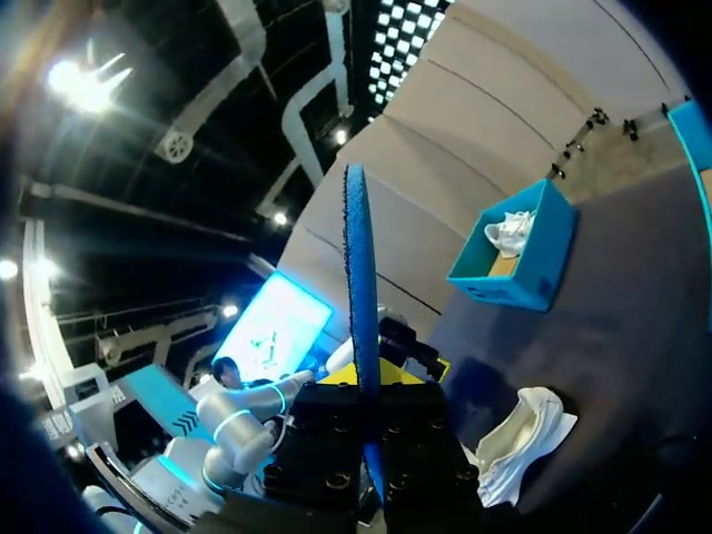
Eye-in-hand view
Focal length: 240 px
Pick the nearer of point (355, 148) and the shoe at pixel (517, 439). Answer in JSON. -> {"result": "shoe at pixel (517, 439)"}
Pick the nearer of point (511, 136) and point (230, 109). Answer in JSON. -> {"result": "point (511, 136)"}
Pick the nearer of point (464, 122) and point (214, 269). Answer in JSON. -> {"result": "point (464, 122)"}
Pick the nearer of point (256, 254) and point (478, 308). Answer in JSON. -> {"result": "point (478, 308)"}
